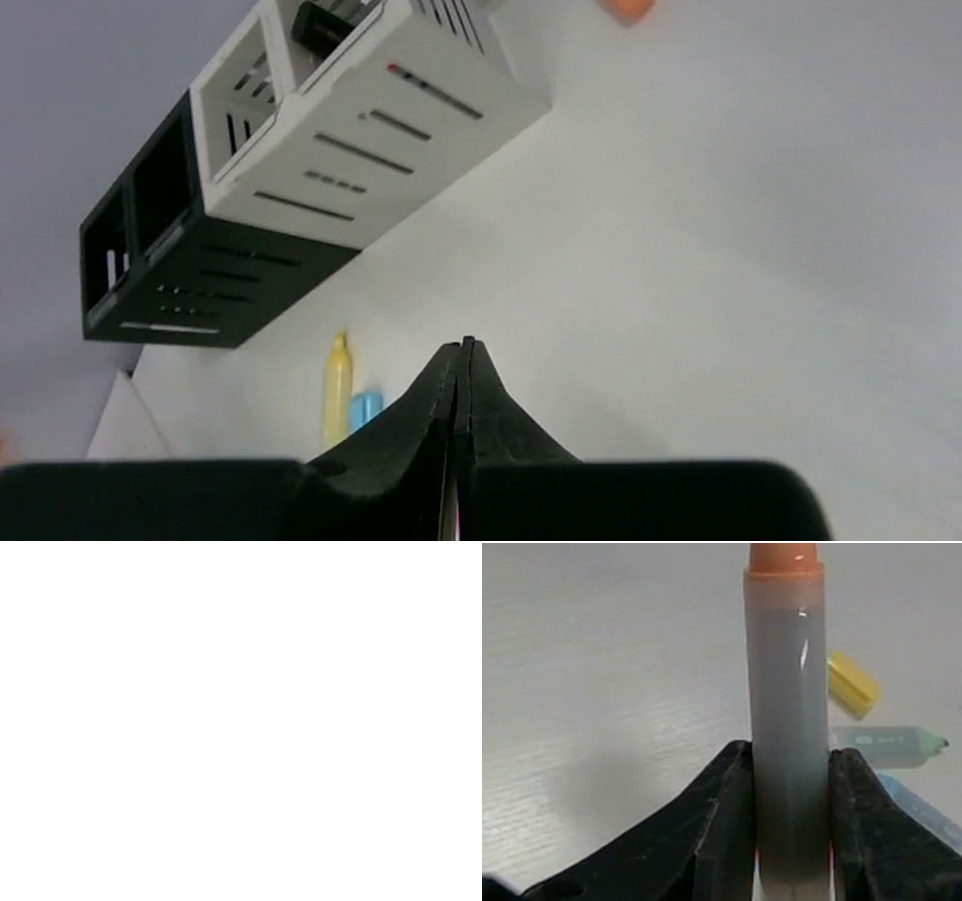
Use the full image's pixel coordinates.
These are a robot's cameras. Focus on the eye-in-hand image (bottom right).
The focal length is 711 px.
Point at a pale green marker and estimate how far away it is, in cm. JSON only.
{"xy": [890, 746], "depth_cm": 46.0}
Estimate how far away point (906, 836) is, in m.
0.092
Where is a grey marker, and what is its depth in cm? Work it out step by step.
Pixel: (785, 692)
Edges: (751, 713), (826, 710)
Size in the image = √((826 - 751)² + (713 - 710)²) = 75 px
Physical size ≈ 1.3 cm
Depth = focal length × physical size / size in the image = 711 × 1.3 / 75 = 12.3 cm
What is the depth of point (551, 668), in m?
0.381
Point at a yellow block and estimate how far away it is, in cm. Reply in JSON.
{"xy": [852, 685], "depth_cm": 46.3}
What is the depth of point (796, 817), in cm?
12.6
